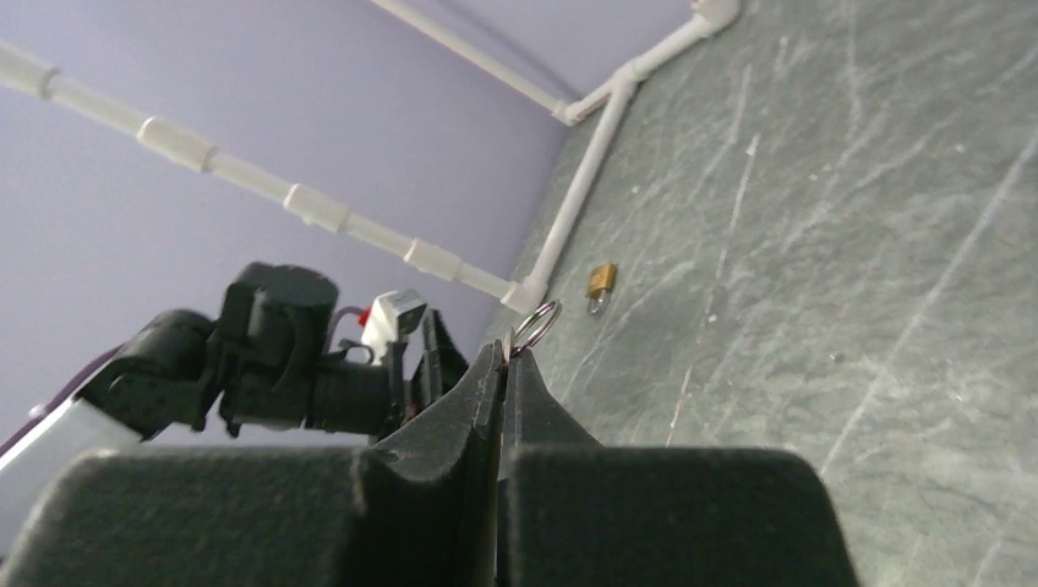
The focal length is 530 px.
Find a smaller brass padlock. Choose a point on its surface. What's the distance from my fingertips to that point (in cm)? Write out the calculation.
Where the fingertips would meet: at (508, 357), depth ≈ 14.9 cm
Smaller brass padlock: at (604, 275), depth ≈ 56.9 cm
Forward = object depth - fingertip depth = 56.9 - 14.9 = 42.0 cm
Right of the fingertips ≈ 8.6 cm
Down from the fingertips ≈ -3.5 cm
Straight-line distance = sqrt(forward^2 + right^2 + down^2) = sqrt(42.0^2 + 8.6^2 + (-3.5)^2) = 43.0 cm
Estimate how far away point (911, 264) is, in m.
0.280
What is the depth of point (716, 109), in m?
0.536
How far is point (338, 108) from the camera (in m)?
0.823
